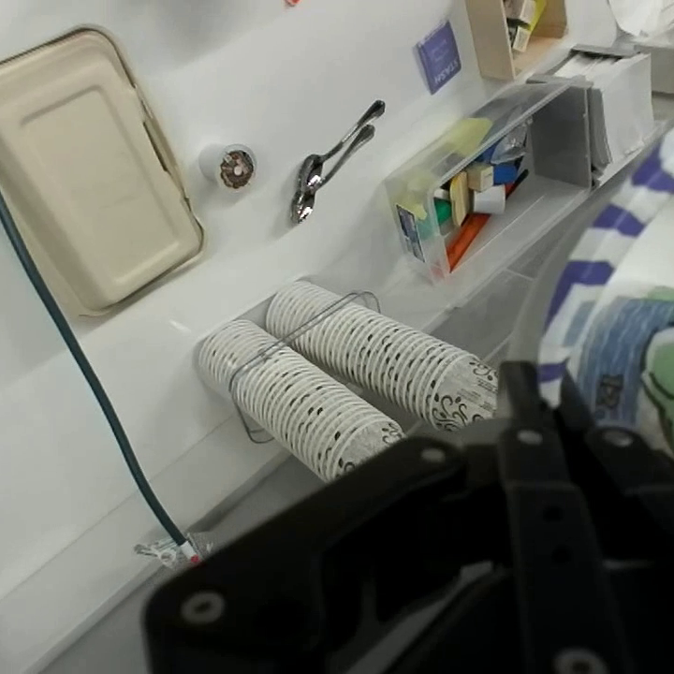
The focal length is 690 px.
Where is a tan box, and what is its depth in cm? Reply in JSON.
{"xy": [82, 178], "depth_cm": 58.0}
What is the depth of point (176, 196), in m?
0.655
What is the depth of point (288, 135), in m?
0.794
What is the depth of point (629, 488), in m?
0.108
